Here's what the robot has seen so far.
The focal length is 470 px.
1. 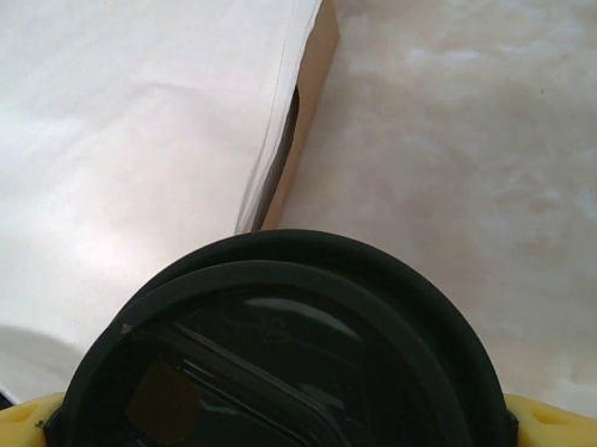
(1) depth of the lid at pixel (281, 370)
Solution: 8.0 cm
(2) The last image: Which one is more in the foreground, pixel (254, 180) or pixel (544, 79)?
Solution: pixel (254, 180)
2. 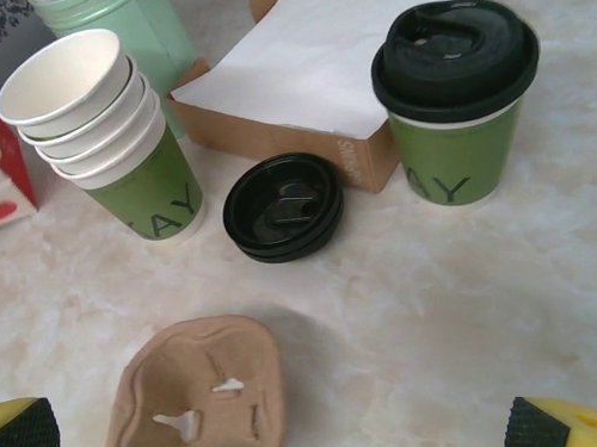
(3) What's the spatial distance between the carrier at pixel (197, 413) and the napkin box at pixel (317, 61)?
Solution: 29.8 cm
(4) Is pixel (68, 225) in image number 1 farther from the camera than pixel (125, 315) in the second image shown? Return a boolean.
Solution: false
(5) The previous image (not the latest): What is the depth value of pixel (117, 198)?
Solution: 19.3 cm
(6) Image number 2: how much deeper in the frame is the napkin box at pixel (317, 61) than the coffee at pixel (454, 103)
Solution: 16.6 cm
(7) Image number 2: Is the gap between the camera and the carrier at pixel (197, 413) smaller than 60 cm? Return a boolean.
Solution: true
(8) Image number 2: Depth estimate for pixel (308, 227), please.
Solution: 32.1 cm
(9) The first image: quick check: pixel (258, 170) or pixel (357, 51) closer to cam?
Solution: pixel (258, 170)
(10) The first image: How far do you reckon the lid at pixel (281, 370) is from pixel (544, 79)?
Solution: 20.7 cm
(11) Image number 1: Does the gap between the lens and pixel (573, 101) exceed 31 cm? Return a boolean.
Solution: false
